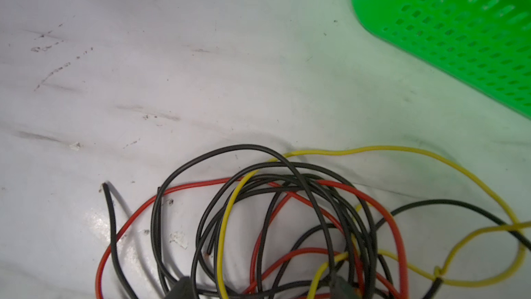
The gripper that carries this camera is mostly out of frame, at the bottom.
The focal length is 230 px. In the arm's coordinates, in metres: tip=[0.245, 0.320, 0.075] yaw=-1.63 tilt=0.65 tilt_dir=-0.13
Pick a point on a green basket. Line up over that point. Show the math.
Green basket: pixel (503, 24)
Spot straight below the gripper: (258, 262)
Offset right in the picture: about 0.121 m
Offset up in the picture: about 0.118 m
Picture right, in the arm's axes = (cos(yaw), sin(yaw)) = (cos(-1.63), sin(-1.63)) = (-0.059, -0.998)
Picture up, in the arm's axes = (-sin(yaw), cos(yaw)) = (0.998, -0.059)
Move = offset right * picture right + offset up * picture up = 0.121 * (-0.059, -0.998) + 0.118 * (0.998, -0.059) = (0.111, -0.128) m
Target = tip + move = (0.245, 0.320) + (0.111, -0.128) = (0.356, 0.192) m
Distance to move = sqrt(0.111^2 + (-0.128)^2) = 0.169 m
Lined up already (within 0.02 m)? 0.169 >= 0.02, so no
